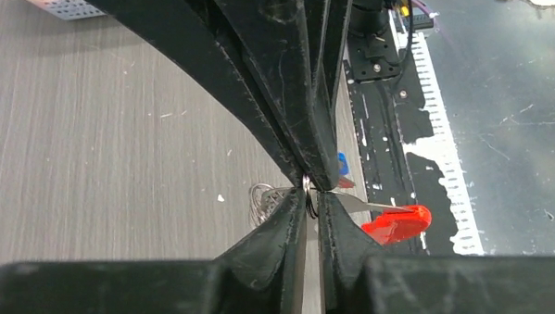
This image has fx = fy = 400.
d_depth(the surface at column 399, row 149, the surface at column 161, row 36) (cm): 43
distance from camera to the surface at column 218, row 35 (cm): 10
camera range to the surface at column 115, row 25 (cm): 67
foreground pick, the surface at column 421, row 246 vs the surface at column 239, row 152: surface at column 421, row 246
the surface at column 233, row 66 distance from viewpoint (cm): 10
